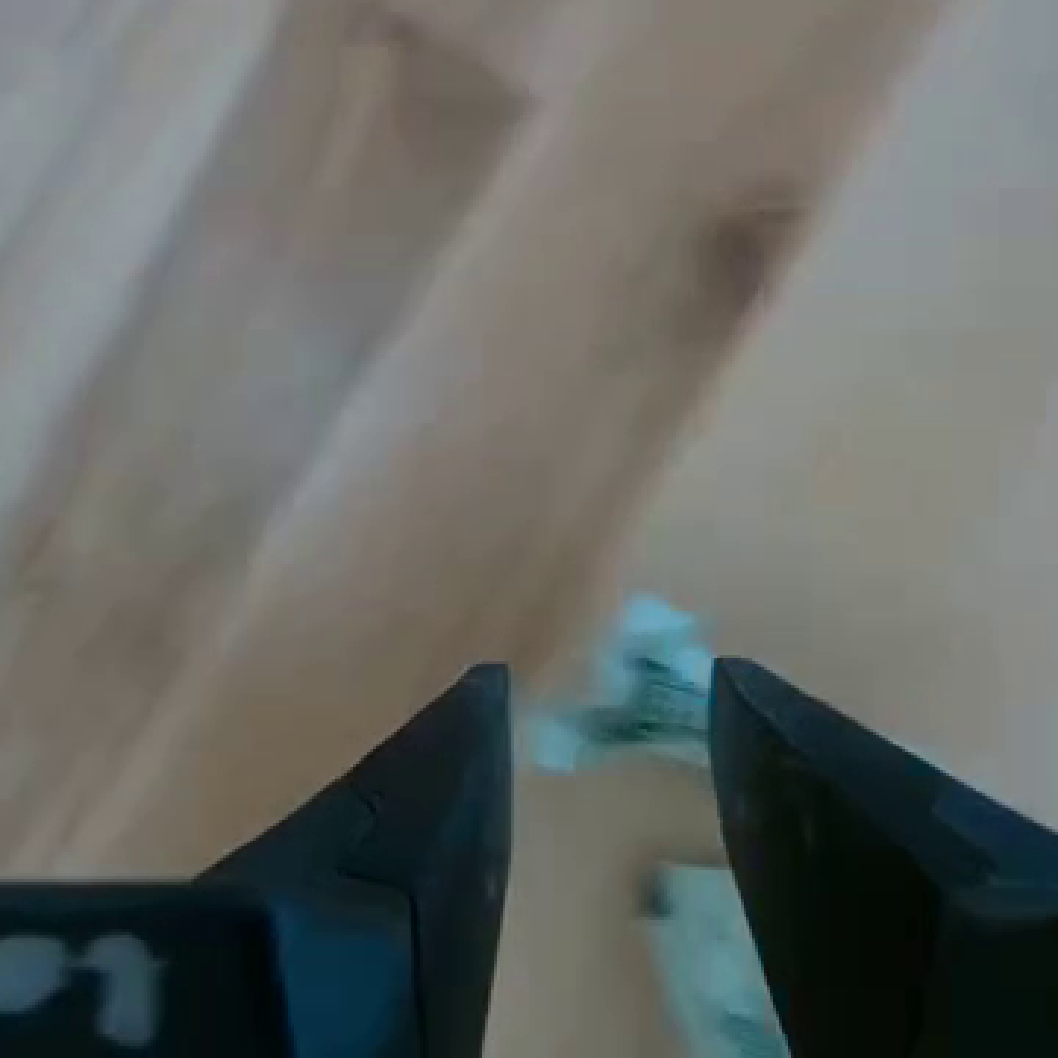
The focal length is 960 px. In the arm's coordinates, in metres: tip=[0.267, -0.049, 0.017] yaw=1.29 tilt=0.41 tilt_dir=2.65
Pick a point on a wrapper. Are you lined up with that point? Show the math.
Wrapper: at (624, 692)
Where the gripper would land: (588, 681)
Error right in the picture: about 0.005 m
Error up in the picture: about -0.002 m
Picture right, in the arm's axes = (cos(yaw), sin(yaw)) = (cos(1.29), sin(1.29)) = (0.277, 0.961)
Picture up, in the arm's axes = (-sin(yaw), cos(yaw)) = (-0.961, 0.277)
Move = error right * picture right + error up * picture up = 0.005 * (0.277, 0.961) + (-0.002) * (-0.961, 0.277) = (0.003, 0.004) m
Goal = tip + move = (0.267, -0.049) + (0.003, 0.004) = (0.270, -0.045) m
Distance to move = sqrt(0.003^2 + 0.004^2) = 0.005 m
Lined up (within 0.02 m)? 0.005 < 0.02, so yes
